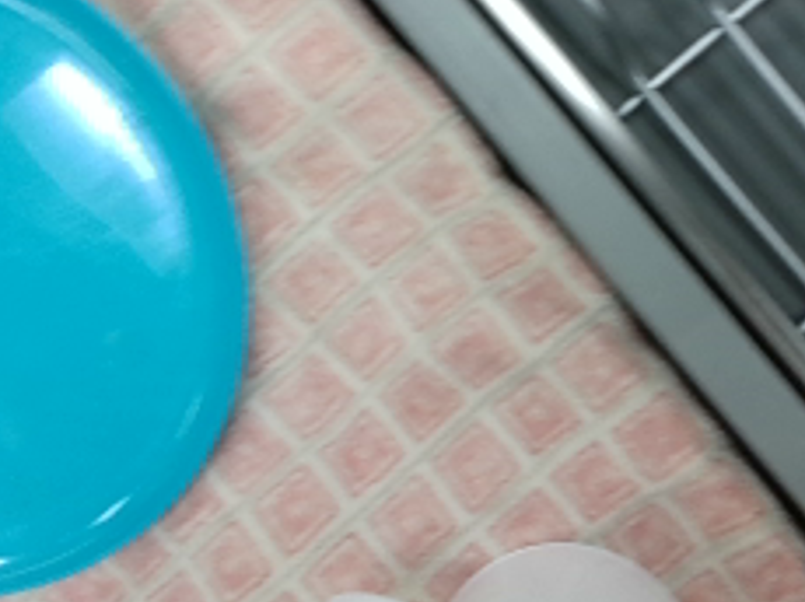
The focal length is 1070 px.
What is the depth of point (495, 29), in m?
0.249
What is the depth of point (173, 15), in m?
0.268
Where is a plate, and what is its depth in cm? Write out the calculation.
Pixel: (85, 267)
Edge pixels: (82, 1), (82, 568)
Size in the image = 568 - 1 = 567 px
True size: about 14.6 cm
Distance from the camera = focal length * true size / size in the image = 1070 * 14.6 / 567 = 27.6 cm
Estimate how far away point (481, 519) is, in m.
0.281
